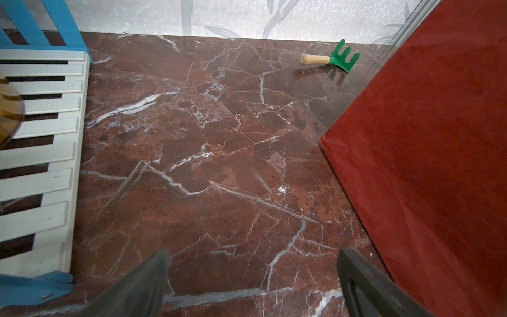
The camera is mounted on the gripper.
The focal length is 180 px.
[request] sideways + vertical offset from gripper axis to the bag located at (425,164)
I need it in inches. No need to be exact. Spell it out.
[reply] Right: six inches, up: zero inches.
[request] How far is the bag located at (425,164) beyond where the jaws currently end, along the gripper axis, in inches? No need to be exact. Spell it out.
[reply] Three inches.
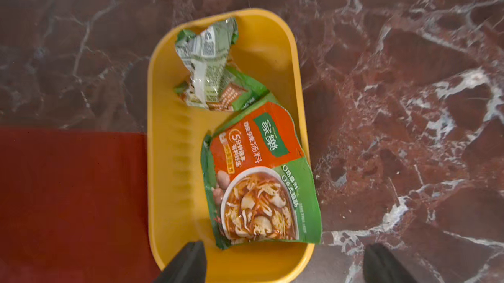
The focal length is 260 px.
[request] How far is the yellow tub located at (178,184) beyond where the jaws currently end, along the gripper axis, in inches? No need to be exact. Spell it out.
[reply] Six inches.
